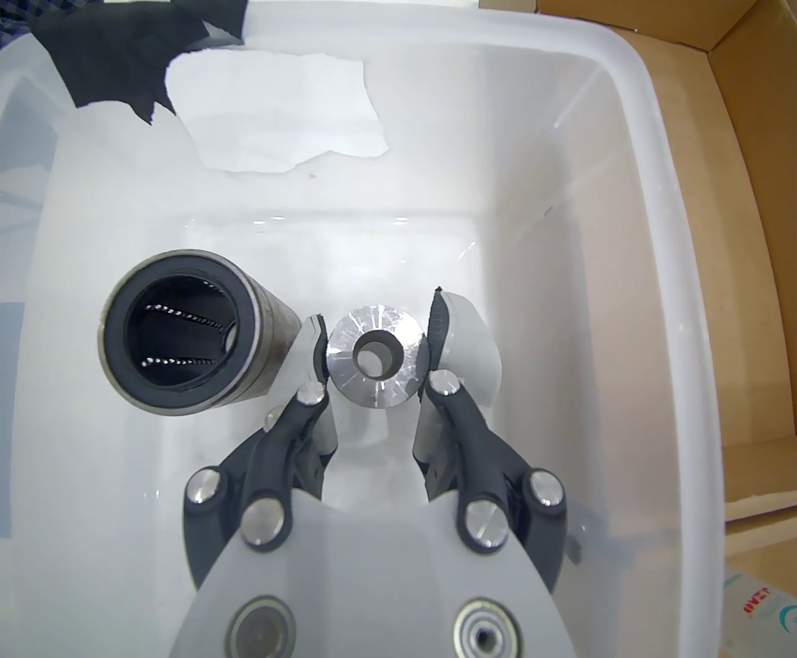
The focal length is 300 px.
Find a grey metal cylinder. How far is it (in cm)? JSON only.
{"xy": [192, 334], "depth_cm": 11.0}
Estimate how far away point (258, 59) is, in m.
0.085
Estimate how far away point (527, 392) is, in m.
0.131
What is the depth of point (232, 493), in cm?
6.8
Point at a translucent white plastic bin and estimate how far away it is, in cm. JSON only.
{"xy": [524, 188], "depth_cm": 12.9}
